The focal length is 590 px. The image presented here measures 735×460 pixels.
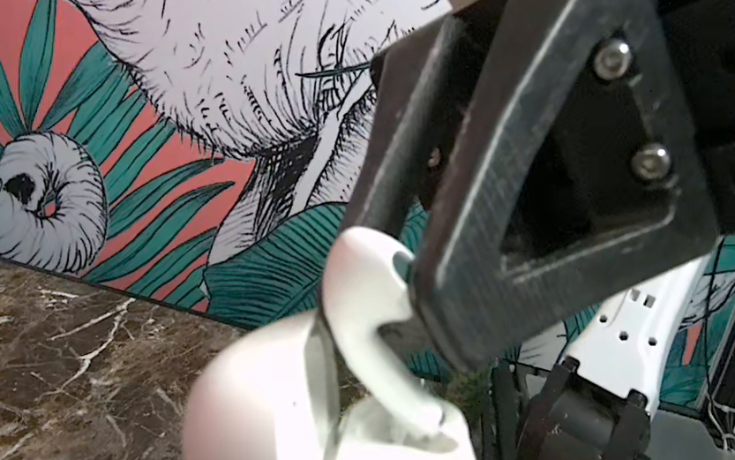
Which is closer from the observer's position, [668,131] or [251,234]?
[668,131]

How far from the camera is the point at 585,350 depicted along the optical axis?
400 mm

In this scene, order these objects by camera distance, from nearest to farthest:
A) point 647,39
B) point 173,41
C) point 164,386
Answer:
point 647,39, point 164,386, point 173,41

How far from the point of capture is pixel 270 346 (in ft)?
0.284

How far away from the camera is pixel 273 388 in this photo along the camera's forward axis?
7.8 cm

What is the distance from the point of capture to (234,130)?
0.731m

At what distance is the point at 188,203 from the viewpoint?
0.763 metres

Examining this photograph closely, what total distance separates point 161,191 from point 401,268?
72.7 cm

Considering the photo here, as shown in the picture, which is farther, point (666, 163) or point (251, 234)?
point (251, 234)

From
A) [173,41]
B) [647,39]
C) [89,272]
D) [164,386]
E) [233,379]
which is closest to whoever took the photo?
[233,379]

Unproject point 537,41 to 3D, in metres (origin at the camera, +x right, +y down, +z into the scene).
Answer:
(0.030, -0.031, 0.101)

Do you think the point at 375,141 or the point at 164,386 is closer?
the point at 375,141

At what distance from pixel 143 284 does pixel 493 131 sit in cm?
77.4

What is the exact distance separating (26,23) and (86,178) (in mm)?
190

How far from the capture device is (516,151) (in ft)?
0.311

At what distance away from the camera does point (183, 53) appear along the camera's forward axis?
72.3 cm

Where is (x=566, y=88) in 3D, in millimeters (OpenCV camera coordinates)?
(35, -23, 101)

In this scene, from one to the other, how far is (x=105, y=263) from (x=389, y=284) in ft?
2.594

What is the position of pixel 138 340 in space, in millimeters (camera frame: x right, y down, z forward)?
(-234, 105, 632)

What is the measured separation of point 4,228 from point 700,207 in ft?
2.895

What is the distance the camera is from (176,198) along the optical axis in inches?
30.09

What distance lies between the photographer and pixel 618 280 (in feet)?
0.350

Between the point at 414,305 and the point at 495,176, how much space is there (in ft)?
0.077
